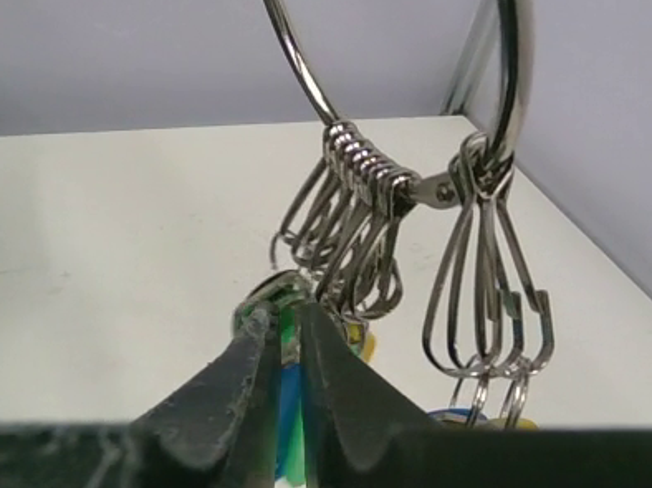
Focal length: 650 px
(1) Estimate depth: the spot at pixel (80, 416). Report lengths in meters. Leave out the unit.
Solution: 0.448
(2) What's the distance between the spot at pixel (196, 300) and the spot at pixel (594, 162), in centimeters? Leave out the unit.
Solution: 51.4
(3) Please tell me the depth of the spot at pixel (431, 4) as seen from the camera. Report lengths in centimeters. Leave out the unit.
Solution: 86.5
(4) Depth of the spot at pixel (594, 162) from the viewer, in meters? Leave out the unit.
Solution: 0.786
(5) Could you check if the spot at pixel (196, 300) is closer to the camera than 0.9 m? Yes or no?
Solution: yes
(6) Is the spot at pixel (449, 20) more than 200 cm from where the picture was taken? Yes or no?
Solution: no
